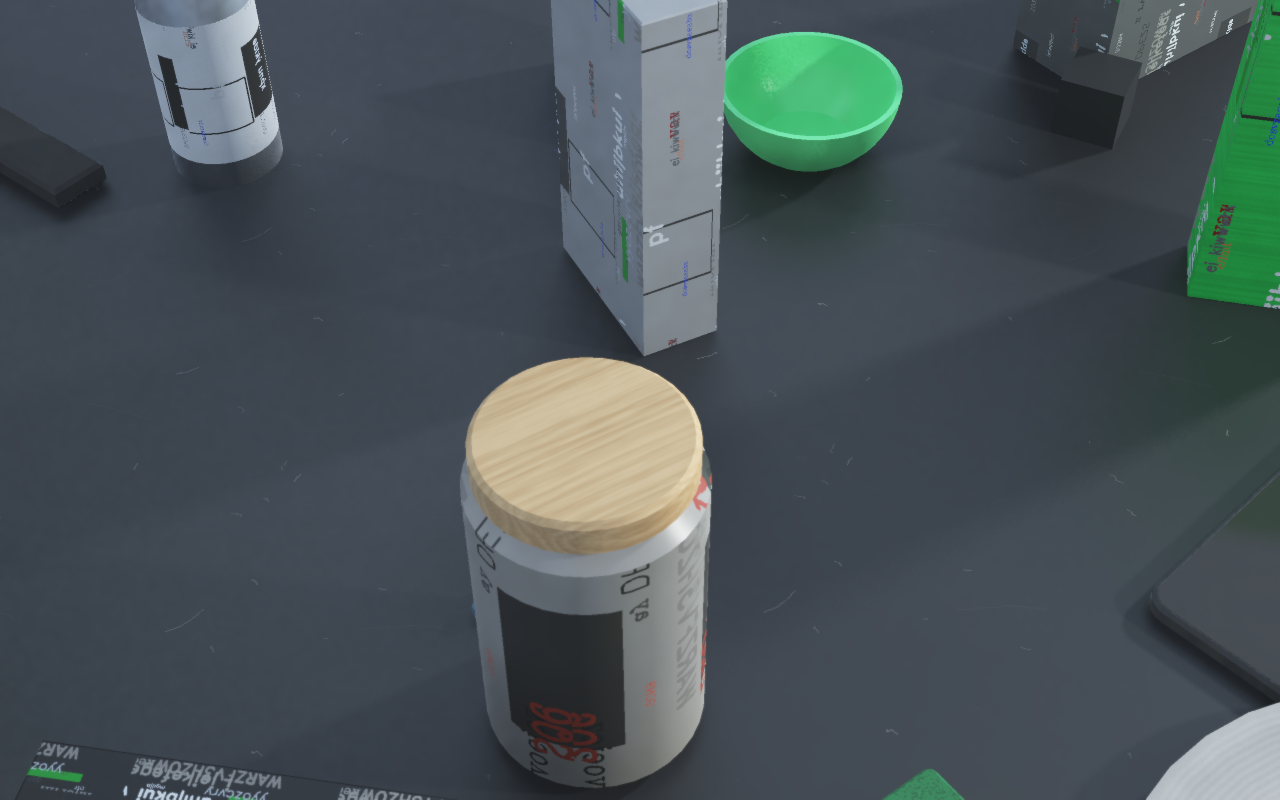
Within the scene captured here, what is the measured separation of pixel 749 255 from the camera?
2.691 ft

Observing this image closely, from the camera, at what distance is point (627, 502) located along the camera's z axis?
518mm

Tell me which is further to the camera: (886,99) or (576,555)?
(886,99)

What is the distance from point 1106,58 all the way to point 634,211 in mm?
302

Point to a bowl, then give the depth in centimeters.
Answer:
(810, 99), 89.4 centimeters

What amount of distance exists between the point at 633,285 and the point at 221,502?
199 mm

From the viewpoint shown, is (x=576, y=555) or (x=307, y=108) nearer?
(x=576, y=555)

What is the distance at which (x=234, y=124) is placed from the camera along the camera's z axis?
835 millimetres

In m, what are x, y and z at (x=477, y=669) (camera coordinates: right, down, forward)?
(-0.062, 0.103, 0.653)

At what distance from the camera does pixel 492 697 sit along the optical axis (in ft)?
1.989

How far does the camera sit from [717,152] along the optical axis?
709mm

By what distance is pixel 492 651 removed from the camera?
22.84 inches

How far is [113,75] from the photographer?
0.928 meters

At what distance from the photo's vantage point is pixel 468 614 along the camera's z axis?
2.203ft

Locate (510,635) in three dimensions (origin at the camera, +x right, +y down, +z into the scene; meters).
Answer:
(-0.042, 0.077, 0.560)

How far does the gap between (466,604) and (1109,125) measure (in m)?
0.423

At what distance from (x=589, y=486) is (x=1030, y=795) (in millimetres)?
213

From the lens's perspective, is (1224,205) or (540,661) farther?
(1224,205)
